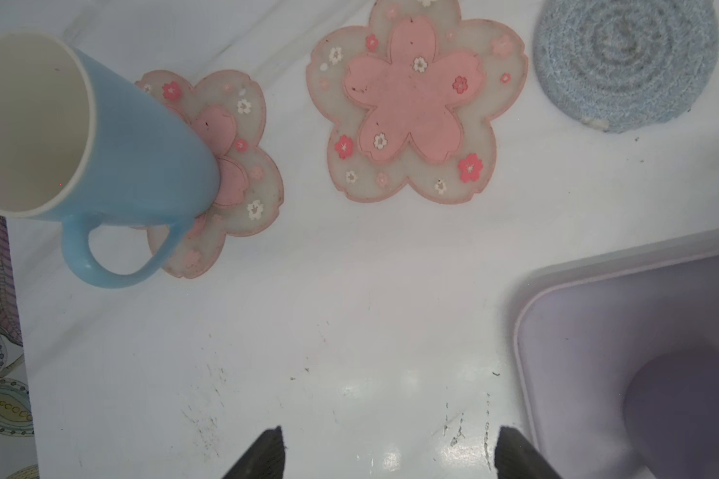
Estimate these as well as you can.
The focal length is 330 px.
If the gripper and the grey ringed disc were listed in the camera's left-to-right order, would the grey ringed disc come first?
no
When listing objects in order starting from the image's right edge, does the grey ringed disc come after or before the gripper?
before
